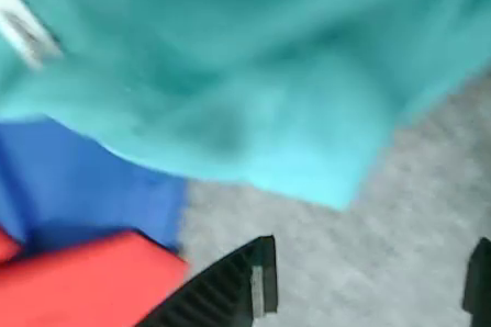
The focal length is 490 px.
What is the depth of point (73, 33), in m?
0.15
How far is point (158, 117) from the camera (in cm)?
15.1
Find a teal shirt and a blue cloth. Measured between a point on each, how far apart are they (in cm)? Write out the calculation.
Teal shirt: at (254, 43), depth ≈ 15.4 cm
Blue cloth: at (56, 189), depth ≈ 16.3 cm
Gap across the image ≈ 8.0 cm
Depth gap = 16.3 − 15.4 = 0.9 cm
Total distance = √(gap across the image² + depth gap²) = √(8.0² + 0.9²) = 8.1 cm
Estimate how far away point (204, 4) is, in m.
0.15
